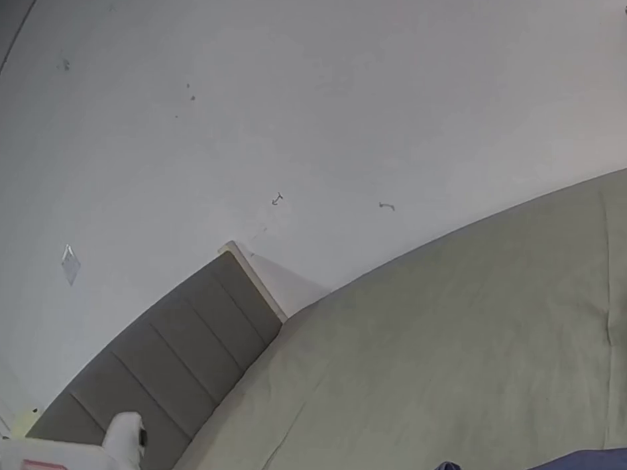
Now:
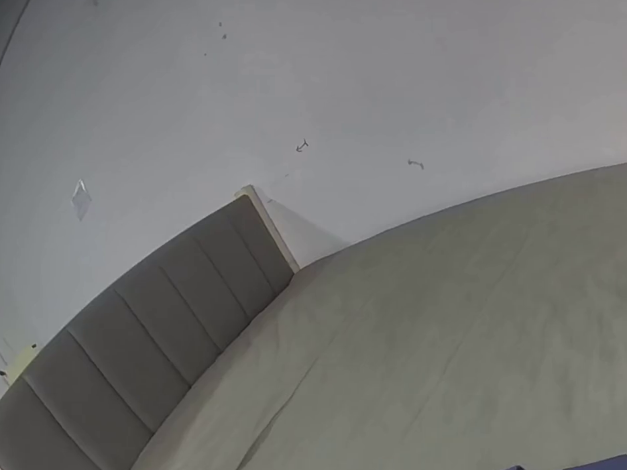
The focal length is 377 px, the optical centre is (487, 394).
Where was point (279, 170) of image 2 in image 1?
[258, 225]
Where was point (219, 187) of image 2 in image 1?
[202, 246]
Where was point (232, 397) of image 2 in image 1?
[230, 445]
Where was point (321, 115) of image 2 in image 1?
[292, 168]
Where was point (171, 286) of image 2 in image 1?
[165, 344]
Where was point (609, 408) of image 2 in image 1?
[568, 414]
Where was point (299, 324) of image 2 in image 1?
[289, 371]
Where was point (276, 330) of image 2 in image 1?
[267, 379]
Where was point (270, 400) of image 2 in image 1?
[265, 444]
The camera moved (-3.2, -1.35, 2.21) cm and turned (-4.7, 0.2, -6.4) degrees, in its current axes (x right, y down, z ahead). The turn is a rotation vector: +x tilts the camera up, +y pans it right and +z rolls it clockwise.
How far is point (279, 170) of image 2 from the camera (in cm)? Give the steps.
In image 1: (258, 225)
Lens distortion: too large to triangulate
Depth by eye ≈ 101.0 cm
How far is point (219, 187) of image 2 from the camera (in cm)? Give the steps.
In image 1: (202, 246)
Lens distortion: too large to triangulate
Depth by eye ≈ 103.6 cm
